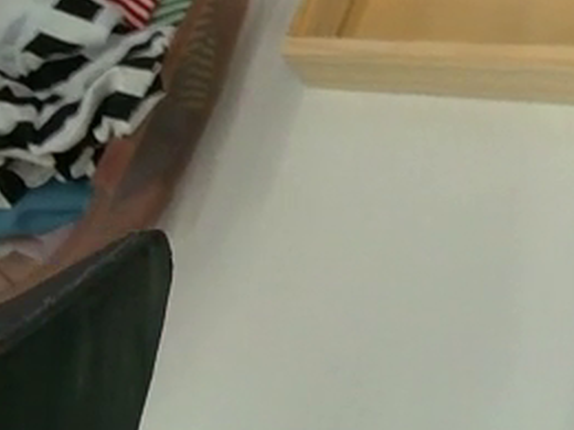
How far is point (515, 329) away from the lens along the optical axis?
1.760 ft

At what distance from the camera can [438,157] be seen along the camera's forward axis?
2.030 feet

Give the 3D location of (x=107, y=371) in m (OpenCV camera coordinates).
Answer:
(-0.024, 0.021, 0.127)

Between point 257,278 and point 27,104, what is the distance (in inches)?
8.01

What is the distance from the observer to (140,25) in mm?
710

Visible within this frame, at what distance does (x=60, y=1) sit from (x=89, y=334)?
22.38 inches

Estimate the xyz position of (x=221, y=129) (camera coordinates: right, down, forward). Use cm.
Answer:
(-5.2, -7.2, 73.0)

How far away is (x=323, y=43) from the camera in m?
0.650

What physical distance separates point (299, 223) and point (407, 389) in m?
0.156

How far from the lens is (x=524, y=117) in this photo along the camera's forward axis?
0.599m

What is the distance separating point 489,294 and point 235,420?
0.625 feet

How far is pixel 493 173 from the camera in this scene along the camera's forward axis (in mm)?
592

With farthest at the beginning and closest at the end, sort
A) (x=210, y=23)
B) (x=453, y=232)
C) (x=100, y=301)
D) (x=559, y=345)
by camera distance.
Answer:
1. (x=210, y=23)
2. (x=453, y=232)
3. (x=559, y=345)
4. (x=100, y=301)

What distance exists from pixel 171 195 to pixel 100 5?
0.519ft

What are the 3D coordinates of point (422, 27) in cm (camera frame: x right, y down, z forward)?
(10.7, -14.9, 67.2)

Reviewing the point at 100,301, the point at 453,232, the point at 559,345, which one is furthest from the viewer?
the point at 453,232

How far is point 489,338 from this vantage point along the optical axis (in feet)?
1.780

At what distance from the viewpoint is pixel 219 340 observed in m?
0.638

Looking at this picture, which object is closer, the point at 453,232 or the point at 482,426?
the point at 482,426

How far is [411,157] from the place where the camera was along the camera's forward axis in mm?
629

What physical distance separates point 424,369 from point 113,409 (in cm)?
44.4

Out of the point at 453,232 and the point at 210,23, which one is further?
the point at 210,23

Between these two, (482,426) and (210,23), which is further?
(210,23)
